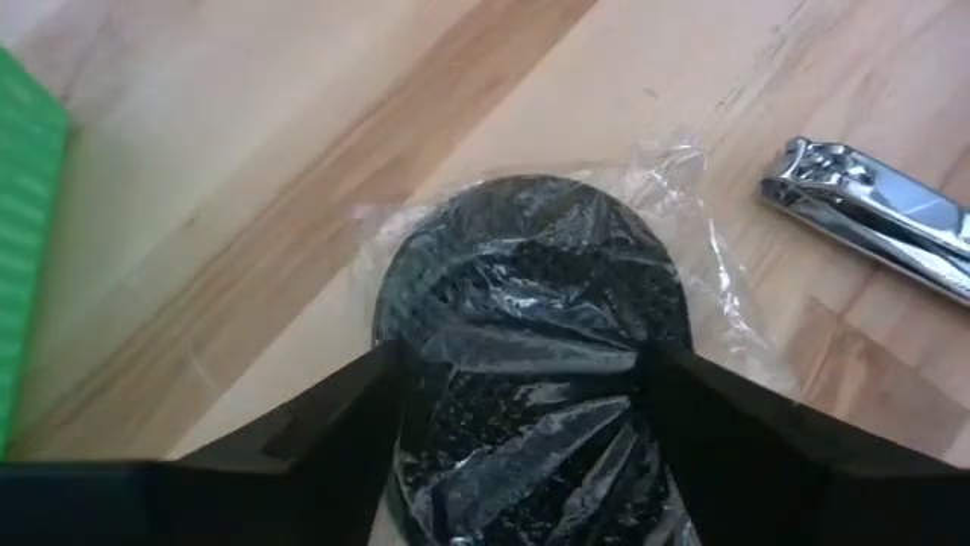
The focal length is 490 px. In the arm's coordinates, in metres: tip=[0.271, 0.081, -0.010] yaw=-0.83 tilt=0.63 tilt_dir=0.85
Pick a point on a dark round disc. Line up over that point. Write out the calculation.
Dark round disc: pixel (531, 310)
Where the gripper would land: (533, 364)
Gap right in the image ≈ 0.000 m
Gap up in the image ≈ 0.010 m
Image right, in the arm's axes = (cos(yaw), sin(yaw)) = (cos(-0.83), sin(-0.83)) = (0.675, -0.738)
Image up, in the arm's axes = (-sin(yaw), cos(yaw)) = (0.738, 0.675)
Move = gap right × image right + gap up × image up = 0.000 × (0.675, -0.738) + 0.010 × (0.738, 0.675) = (0.007, 0.007) m
Target = tip + move = (0.271, 0.081) + (0.007, 0.007) = (0.278, 0.088) m
Length of the move = √(0.007² + 0.007²) = 0.010 m
Lined up already (within 0.02 m)? 0.010 < 0.02, so yes
